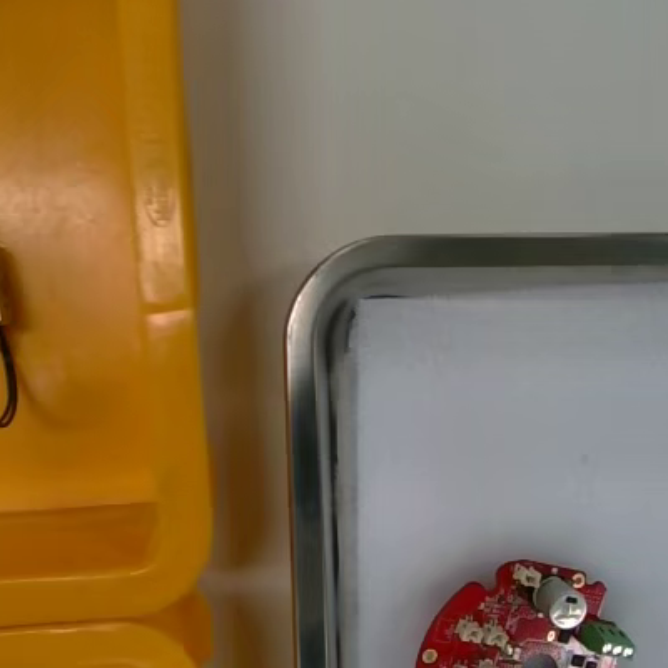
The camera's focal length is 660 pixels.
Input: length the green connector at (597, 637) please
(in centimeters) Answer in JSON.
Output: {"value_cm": 2.2}
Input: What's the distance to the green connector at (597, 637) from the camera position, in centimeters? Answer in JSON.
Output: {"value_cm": 26.9}
